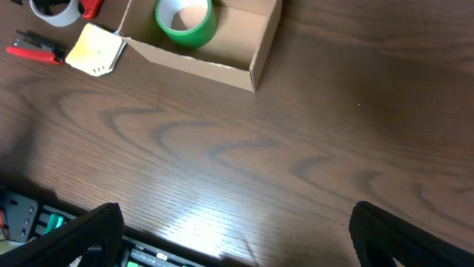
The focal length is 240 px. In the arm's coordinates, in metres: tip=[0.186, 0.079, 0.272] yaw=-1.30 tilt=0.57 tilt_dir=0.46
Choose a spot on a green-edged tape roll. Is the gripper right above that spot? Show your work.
Green-edged tape roll: pixel (193, 37)
Going straight down, the gripper lands at: (257, 178)
Gap right in the image ≈ -0.093 m
Gap up in the image ≈ 0.213 m
Image right, in the arm's axes = (cos(yaw), sin(yaw)) = (cos(-1.30), sin(-1.30)) = (0.267, -0.964)
Image up, in the arm's axes = (-sin(yaw), cos(yaw)) = (0.964, 0.267)
Move = gap right × image right + gap up × image up = -0.093 × (0.267, -0.964) + 0.213 × (0.964, 0.267) = (0.181, 0.147) m
New position = tip + move = (0.186, 0.079) + (0.181, 0.147) = (0.367, 0.226) m
Distance to move = √(0.181² + 0.147²) = 0.233 m
Lined up (within 0.02 m)? 0.233 ≥ 0.02, so no
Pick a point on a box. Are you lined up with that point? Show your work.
Box: pixel (247, 26)
Going straight down, the gripper lands at: (257, 178)
Gap right in the image ≈ -0.014 m
Gap up in the image ≈ 0.250 m
Image right, in the arm's axes = (cos(yaw), sin(yaw)) = (cos(-1.30), sin(-1.30)) = (0.267, -0.964)
Image up, in the arm's axes = (-sin(yaw), cos(yaw)) = (0.964, 0.267)
Move = gap right × image right + gap up × image up = -0.014 × (0.267, -0.964) + 0.250 × (0.964, 0.267) = (0.237, 0.080) m
New position = tip + move = (0.186, 0.079) + (0.237, 0.080) = (0.423, 0.159) m
Distance to move = √(0.237² + 0.080²) = 0.250 m
Lined up (within 0.02 m)? 0.250 ≥ 0.02, so no
